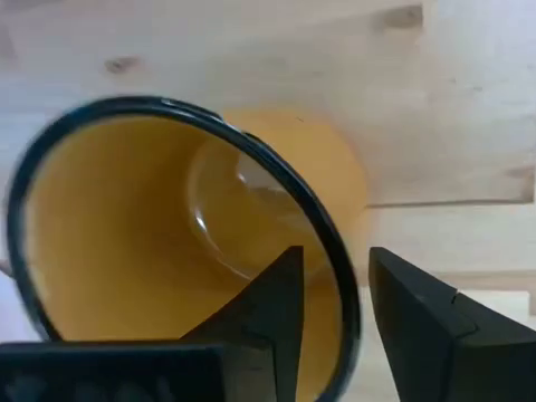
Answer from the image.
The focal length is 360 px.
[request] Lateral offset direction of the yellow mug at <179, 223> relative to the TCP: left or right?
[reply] left
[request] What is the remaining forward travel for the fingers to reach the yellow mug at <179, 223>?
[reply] 7.4 cm
